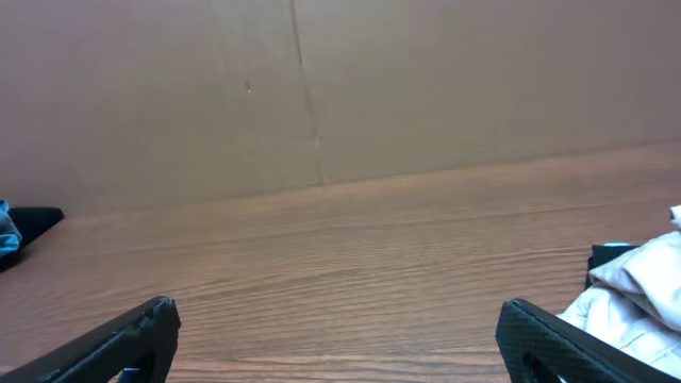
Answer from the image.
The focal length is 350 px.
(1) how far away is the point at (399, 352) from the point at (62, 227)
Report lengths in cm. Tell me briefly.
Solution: The real-world distance between the point at (62, 227) and the point at (399, 352) is approximately 75.0cm.
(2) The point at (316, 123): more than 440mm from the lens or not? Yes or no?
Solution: yes
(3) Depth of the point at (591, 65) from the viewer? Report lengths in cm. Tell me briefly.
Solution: From where the picture was taken, the point at (591, 65) is about 52.2cm away.
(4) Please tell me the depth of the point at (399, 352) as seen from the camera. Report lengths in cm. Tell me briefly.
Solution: Measured from the camera, the point at (399, 352) is 29.6cm away.
